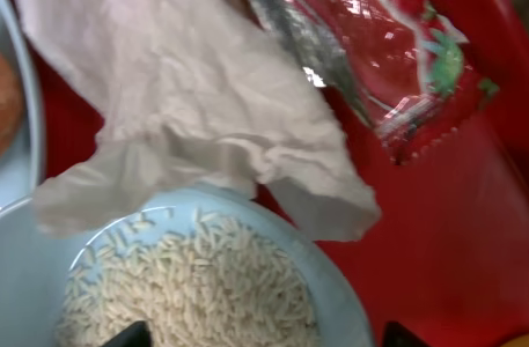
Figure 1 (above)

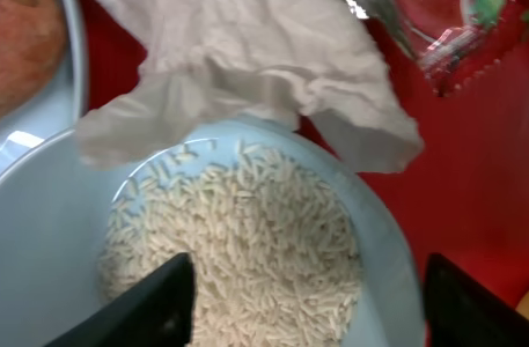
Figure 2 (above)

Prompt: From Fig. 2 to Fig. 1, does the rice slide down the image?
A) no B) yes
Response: B

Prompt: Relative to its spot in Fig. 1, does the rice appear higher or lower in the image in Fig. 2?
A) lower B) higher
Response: B

